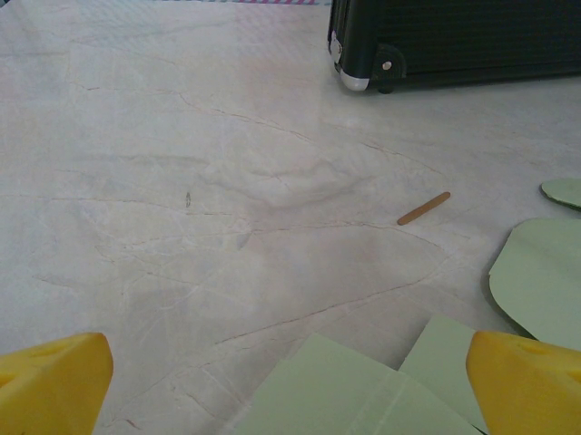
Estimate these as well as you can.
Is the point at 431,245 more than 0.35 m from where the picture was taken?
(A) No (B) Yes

A

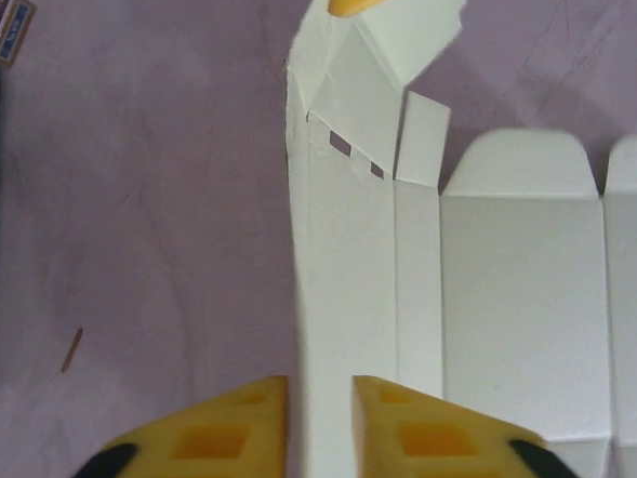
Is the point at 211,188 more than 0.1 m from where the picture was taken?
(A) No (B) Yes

B

